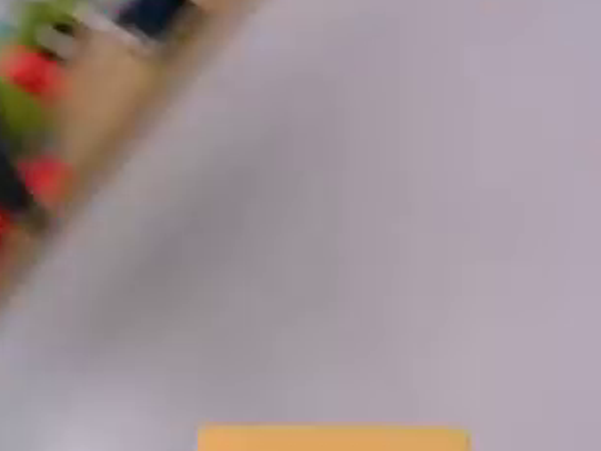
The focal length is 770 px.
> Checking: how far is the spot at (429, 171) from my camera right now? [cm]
29.1
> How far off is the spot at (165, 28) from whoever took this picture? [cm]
47.2
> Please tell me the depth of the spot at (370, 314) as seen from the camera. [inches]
10.9
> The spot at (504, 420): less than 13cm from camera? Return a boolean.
False
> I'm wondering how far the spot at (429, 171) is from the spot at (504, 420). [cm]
10.5
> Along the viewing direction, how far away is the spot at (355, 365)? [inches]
10.6
